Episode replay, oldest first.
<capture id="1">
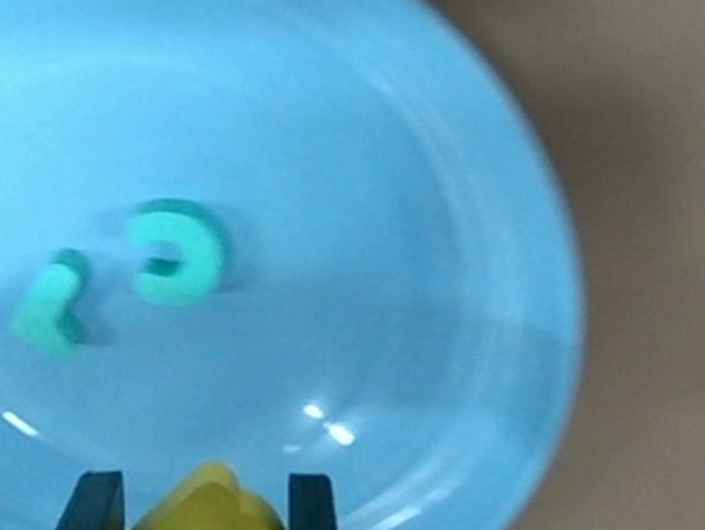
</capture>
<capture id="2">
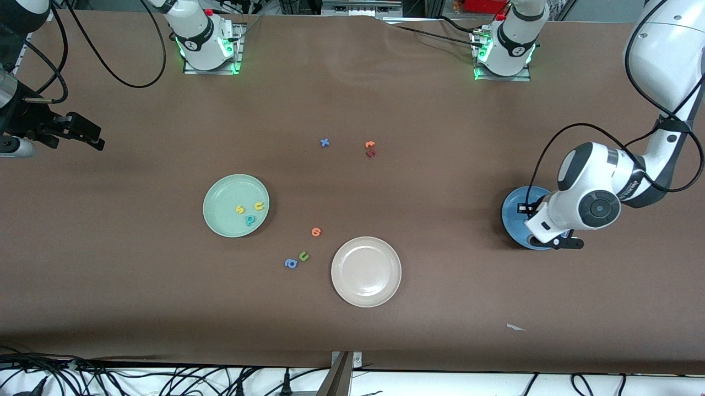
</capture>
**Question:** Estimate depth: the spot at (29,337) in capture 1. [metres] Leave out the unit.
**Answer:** 0.217

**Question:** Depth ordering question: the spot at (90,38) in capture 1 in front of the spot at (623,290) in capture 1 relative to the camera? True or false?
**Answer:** True.

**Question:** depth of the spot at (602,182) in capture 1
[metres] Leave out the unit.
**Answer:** 0.208

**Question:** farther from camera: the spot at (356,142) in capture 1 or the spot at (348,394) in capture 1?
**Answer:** spot at (348,394) in capture 1

